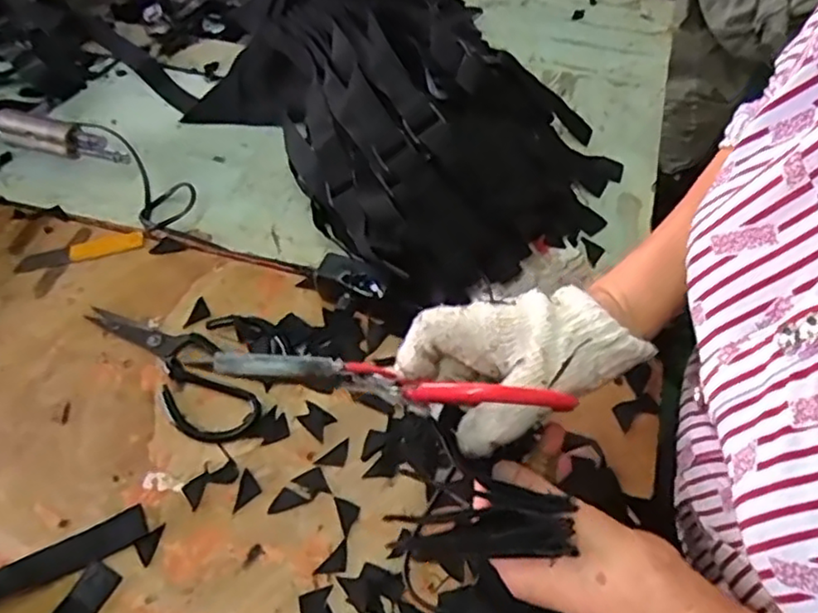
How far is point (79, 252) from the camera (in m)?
0.614
